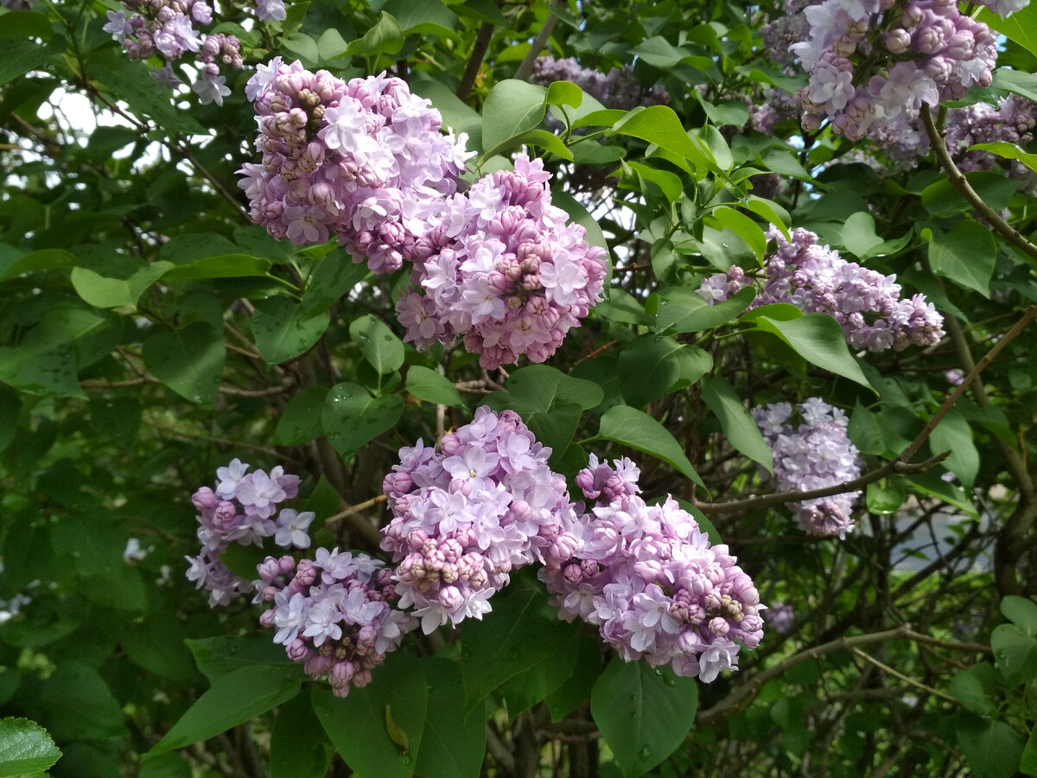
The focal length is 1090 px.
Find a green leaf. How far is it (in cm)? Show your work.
Location: (232, 704)
Endpoints: (149, 751), (296, 672)
Size in pixels = sqrt((296 - 149)^2 + (751 - 672)^2) = 167 px
True size: about 7.5 cm
Distance = focal length * true size / size in pixels = 1090 * 7.5 / 167 = 49.0 cm
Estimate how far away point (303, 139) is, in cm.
42.4
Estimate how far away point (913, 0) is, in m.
0.42
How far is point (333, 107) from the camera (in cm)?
42.8
